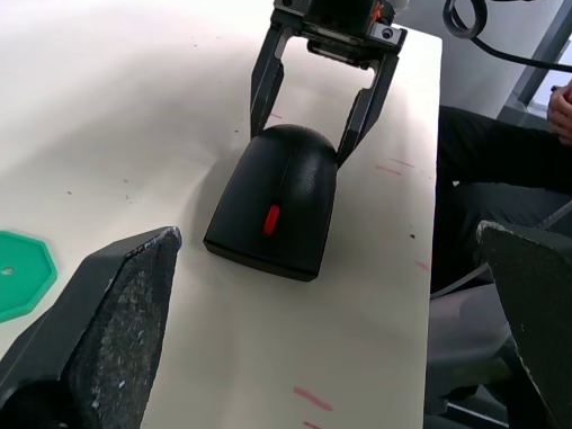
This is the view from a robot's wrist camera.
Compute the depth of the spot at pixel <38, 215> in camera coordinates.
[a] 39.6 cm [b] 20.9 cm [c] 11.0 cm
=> b
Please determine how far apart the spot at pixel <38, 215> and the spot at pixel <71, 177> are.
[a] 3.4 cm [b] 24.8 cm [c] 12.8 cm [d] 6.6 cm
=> a
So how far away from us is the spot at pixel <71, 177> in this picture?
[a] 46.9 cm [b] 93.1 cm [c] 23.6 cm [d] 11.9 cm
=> c
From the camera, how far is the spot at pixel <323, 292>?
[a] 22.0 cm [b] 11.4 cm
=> a
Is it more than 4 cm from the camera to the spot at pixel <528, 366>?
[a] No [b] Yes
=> b
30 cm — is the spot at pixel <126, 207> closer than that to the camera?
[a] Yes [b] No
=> a
